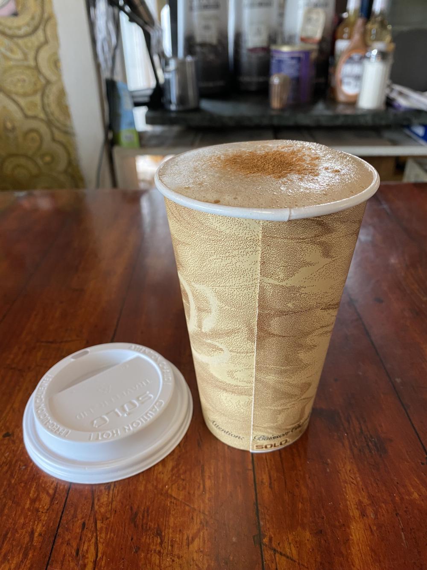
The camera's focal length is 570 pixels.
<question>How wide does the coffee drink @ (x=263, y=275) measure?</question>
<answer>Approx. 7.7 cm</answer>
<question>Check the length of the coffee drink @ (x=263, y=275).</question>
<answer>Approx. 14.3 cm</answer>
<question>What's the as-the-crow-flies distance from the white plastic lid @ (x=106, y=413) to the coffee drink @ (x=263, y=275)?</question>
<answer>Approx. 10.9 cm</answer>
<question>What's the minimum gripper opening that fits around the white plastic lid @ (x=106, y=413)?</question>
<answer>Approx. 8.8 cm</answer>
